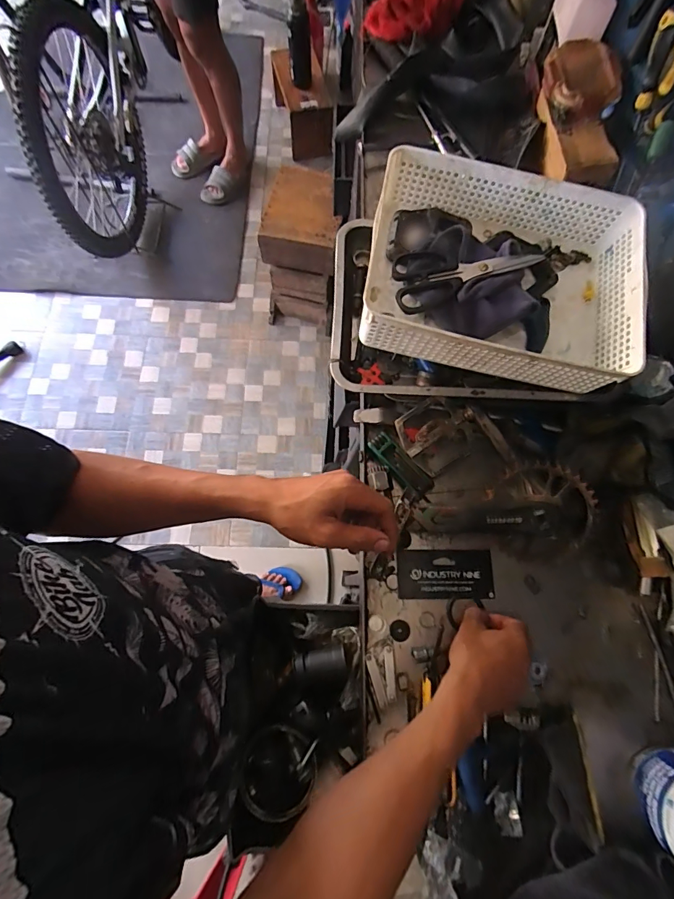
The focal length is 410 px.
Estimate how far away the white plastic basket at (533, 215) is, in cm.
52.0
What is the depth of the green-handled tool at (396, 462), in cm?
58.1
